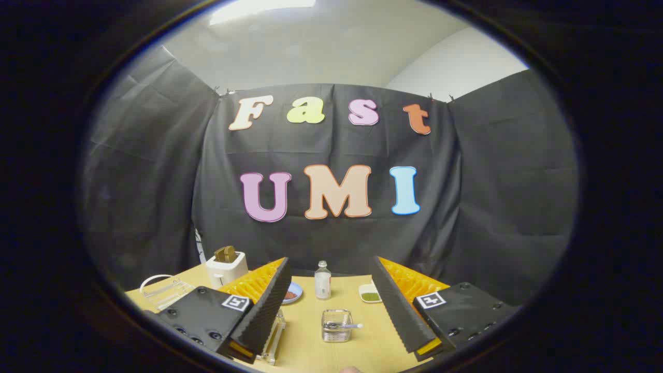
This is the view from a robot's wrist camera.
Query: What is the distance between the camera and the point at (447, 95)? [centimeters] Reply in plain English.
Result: From the lens, the point at (447, 95) is about 107.8 centimetres away.
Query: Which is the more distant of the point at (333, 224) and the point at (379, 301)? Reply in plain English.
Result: Between the point at (333, 224) and the point at (379, 301), the greater distance from the camera belongs to the point at (333, 224).
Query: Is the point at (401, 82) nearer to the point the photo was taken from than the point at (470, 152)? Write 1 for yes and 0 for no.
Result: 0
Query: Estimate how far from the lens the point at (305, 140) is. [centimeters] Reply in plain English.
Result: The point at (305, 140) lies at roughly 97.7 centimetres from the camera.
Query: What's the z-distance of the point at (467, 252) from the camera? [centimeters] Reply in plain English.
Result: The estimated depth of the point at (467, 252) from the camera is 76.0 centimetres.
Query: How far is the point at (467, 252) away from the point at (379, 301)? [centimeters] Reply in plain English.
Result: Between the point at (467, 252) and the point at (379, 301), the distance is 72.4 centimetres.
